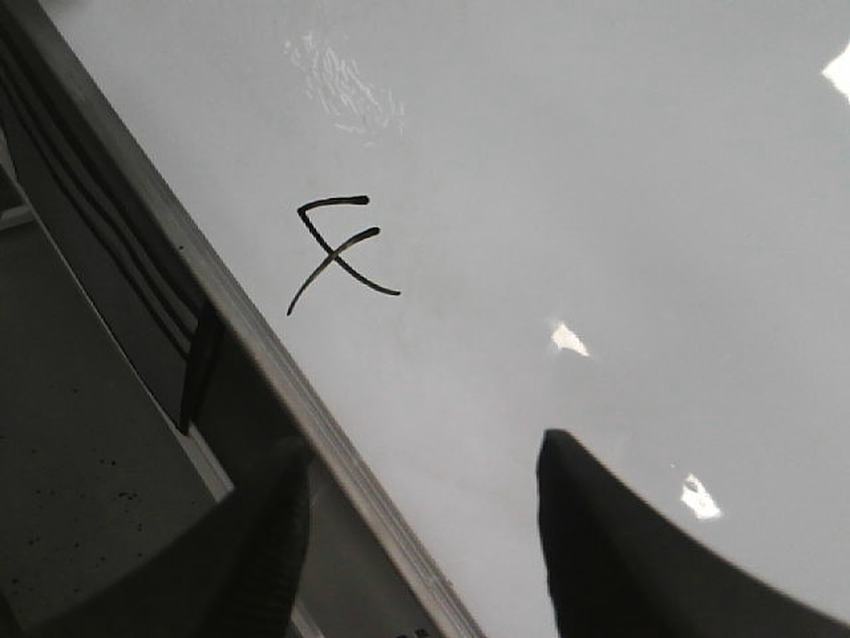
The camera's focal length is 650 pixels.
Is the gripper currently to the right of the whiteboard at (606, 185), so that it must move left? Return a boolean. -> false
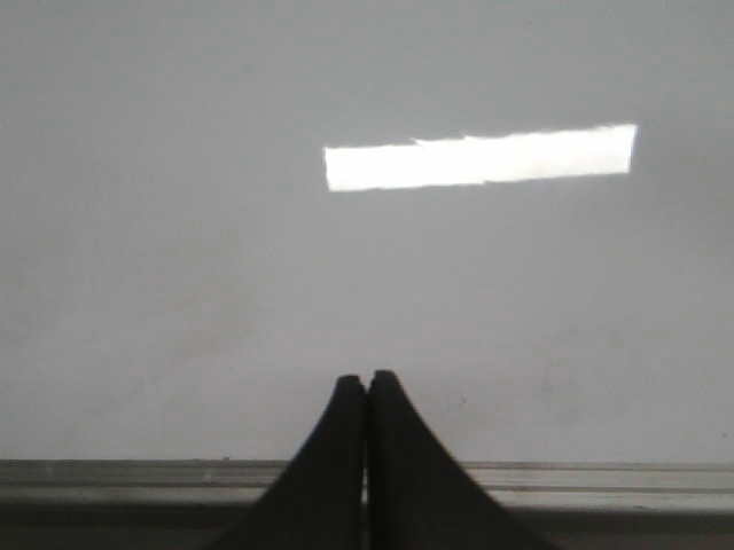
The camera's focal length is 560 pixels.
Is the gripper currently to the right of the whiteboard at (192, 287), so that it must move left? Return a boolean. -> true
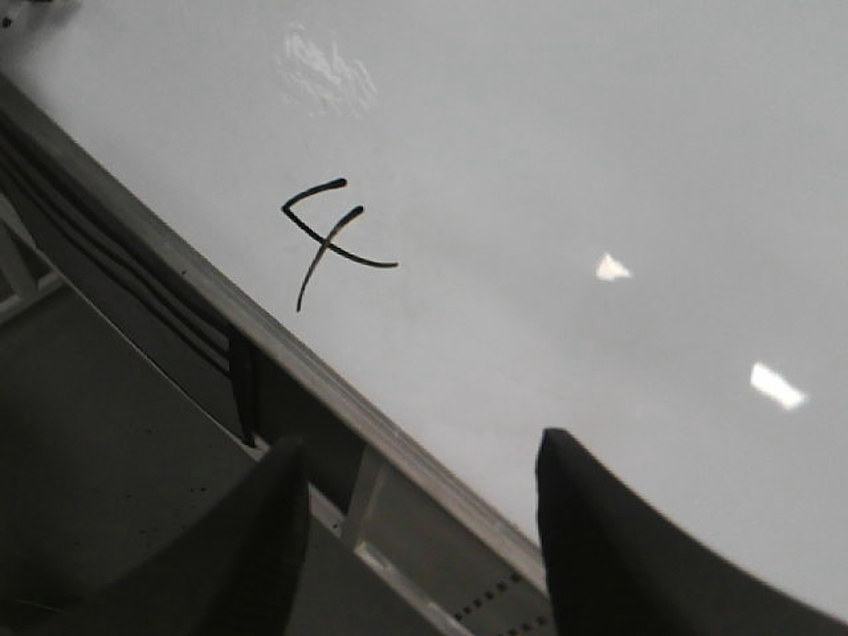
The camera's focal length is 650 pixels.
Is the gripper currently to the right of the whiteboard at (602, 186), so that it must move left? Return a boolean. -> false
